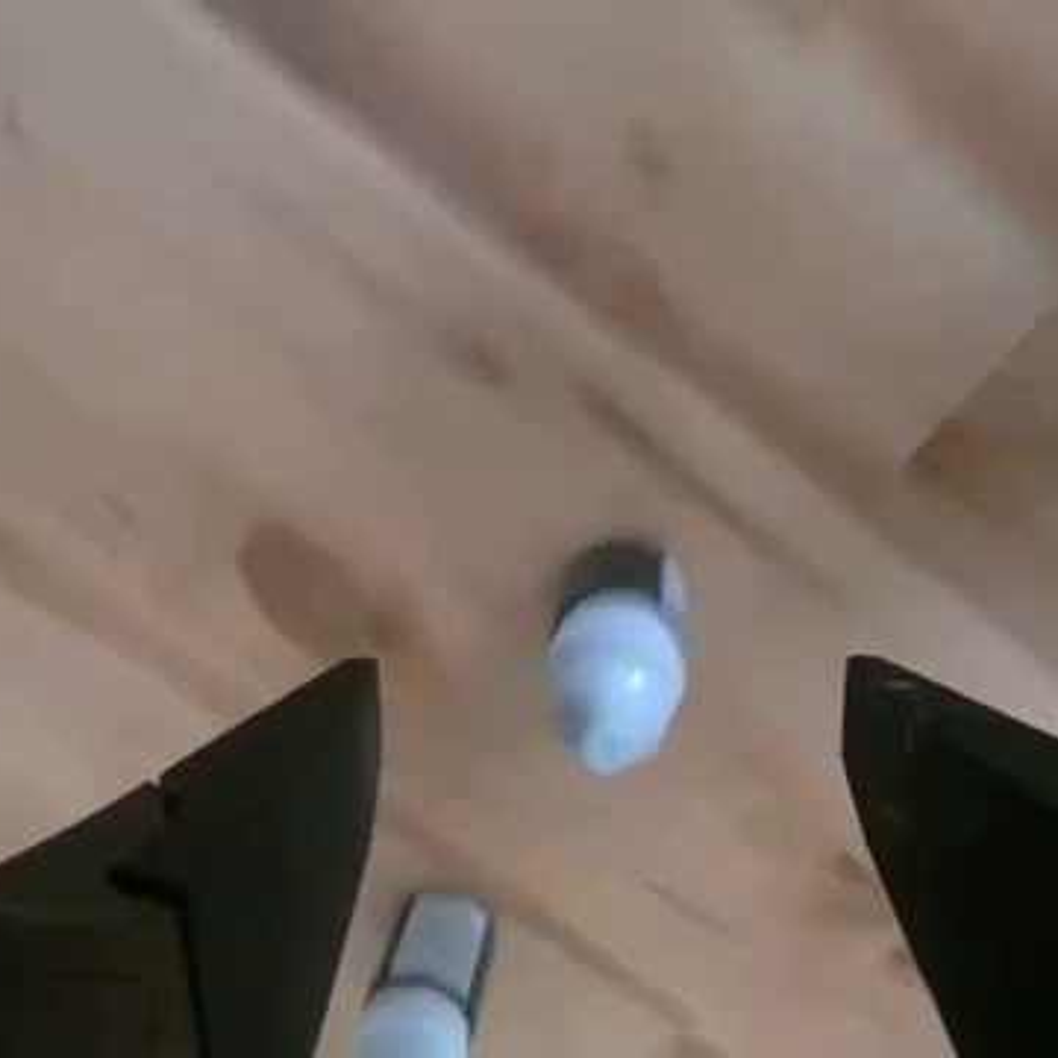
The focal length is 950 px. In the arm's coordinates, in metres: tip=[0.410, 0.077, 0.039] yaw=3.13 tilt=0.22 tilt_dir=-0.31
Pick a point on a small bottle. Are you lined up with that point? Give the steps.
Small bottle: at (618, 636)
Where the gripper would land: (630, 672)
Offset right in the picture ≈ -0.002 m
Offset up in the picture ≈ 0.003 m
Picture right, in the arm's axes = (cos(yaw), sin(yaw)) = (cos(3.13), sin(3.13)) = (-1.000, 0.012)
Picture up, in the arm's axes = (-sin(yaw), cos(yaw)) = (-0.012, -1.000)
Move = offset right × picture right + offset up × picture up = -0.002 × (-1.000, 0.012) + 0.003 × (-0.012, -1.000) = (0.002, -0.003) m
Goal = tip + move = (0.410, 0.077) + (0.002, -0.003) = (0.412, 0.074) m
Distance to move = √(0.002² + (-0.003)²) = 0.004 m
Lined up (within 0.02 m)? 0.004 < 0.02, so yes
